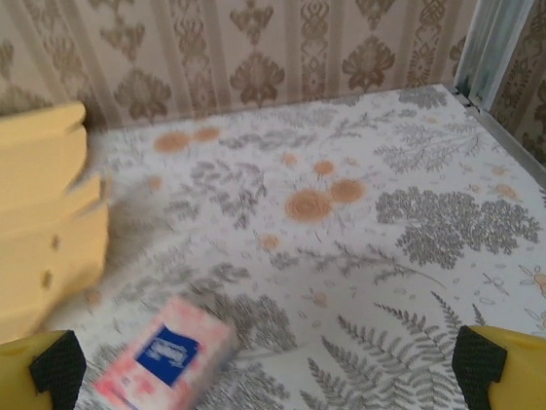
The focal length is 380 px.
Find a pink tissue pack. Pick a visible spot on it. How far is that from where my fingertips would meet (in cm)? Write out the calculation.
Where the fingertips would meet: at (269, 346), depth ≈ 9.3 cm
Pink tissue pack: at (155, 382), depth ≈ 21.9 cm
Ahead = object depth - fingertip depth = 21.9 - 9.3 = 12.6 cm
Right of the fingertips ≈ -6.5 cm
Down from the fingertips ≈ 6.9 cm
Distance = sqrt(ahead^2 + right^2 + down^2) = sqrt(12.6^2 + (-6.5)^2 + 6.9^2) = 15.8 cm
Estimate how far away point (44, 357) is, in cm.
7.8
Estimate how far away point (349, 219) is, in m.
0.333
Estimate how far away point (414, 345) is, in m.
0.252
